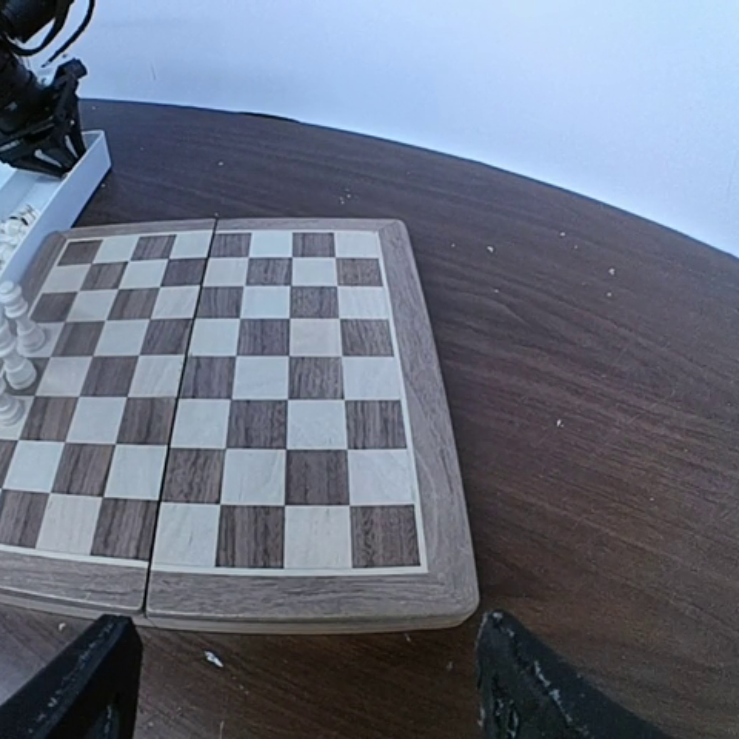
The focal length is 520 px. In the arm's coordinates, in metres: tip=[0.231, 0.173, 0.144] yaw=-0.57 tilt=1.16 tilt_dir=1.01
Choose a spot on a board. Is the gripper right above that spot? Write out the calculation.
Board: pixel (228, 461)
Where the gripper would land: (311, 708)
Offset right in the picture ≈ -0.038 m
Offset up in the picture ≈ 0.112 m
Picture right, in the arm's axes = (cos(yaw), sin(yaw)) = (cos(-0.57), sin(-0.57)) = (0.842, -0.540)
Picture up, in the arm's axes = (-sin(yaw), cos(yaw)) = (0.540, 0.842)
Move = offset right × picture right + offset up × picture up = -0.038 × (0.842, -0.540) + 0.112 × (0.540, 0.842) = (0.028, 0.115) m
Target = tip + move = (0.231, 0.173) + (0.028, 0.115) = (0.259, 0.288) m
Length of the move = √(0.028² + 0.115²) = 0.118 m
Lined up (within 0.02 m)? 0.118 ≥ 0.02, so no
